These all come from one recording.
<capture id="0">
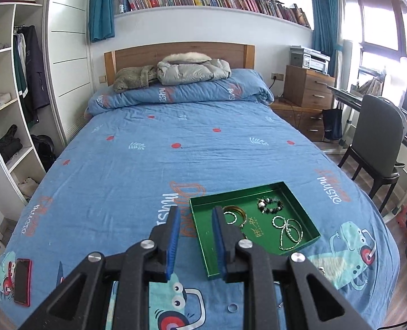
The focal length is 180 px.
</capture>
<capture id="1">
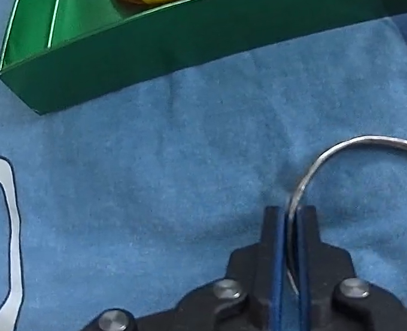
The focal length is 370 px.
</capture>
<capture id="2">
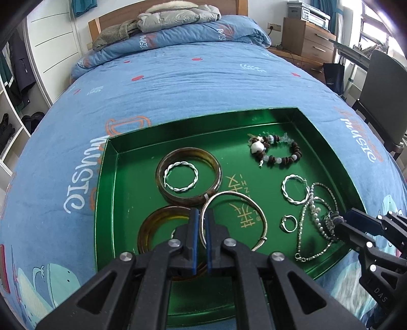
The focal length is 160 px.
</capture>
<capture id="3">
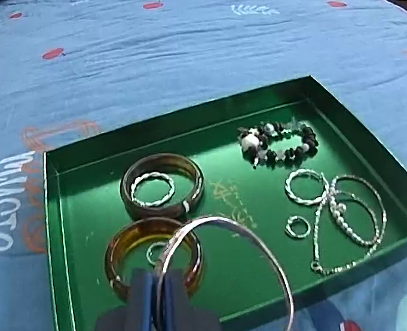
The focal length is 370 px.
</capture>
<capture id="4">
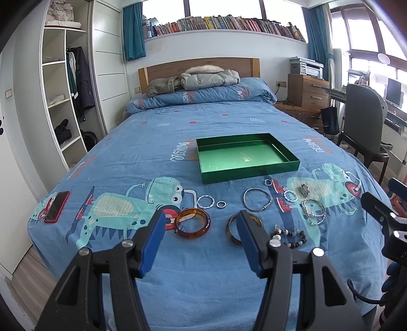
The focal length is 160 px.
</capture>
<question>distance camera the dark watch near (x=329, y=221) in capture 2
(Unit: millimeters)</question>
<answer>134</answer>
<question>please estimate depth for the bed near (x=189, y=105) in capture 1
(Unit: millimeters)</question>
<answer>147</answer>
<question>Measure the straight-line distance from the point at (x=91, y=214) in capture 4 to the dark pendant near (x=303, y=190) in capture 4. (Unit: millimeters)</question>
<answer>595</answer>
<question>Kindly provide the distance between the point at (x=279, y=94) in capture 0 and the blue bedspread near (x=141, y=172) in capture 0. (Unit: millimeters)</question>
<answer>1973</answer>
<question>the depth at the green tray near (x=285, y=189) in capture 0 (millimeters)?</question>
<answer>508</answer>
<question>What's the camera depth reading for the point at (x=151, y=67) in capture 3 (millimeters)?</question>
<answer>520</answer>
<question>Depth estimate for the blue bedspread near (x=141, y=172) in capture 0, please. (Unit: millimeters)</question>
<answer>604</answer>
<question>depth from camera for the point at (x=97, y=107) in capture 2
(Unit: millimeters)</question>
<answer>324</answer>
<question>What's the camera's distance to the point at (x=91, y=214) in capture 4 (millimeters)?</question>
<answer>354</answer>
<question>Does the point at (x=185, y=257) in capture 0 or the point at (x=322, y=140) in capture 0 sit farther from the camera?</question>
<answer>point at (x=322, y=140) in capture 0</answer>
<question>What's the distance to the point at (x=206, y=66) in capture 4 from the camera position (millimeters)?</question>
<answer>1428</answer>
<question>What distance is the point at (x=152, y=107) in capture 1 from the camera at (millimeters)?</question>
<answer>151</answer>
